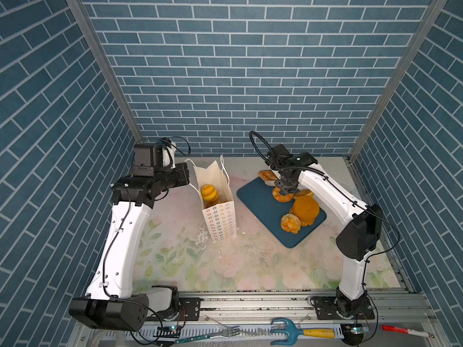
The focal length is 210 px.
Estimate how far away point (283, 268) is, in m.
0.848
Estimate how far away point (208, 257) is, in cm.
87.6
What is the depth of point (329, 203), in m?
0.555
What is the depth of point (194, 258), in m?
0.876
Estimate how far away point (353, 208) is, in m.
0.510
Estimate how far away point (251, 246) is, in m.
0.907
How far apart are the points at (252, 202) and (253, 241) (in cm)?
19.0
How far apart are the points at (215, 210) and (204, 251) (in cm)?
26.0
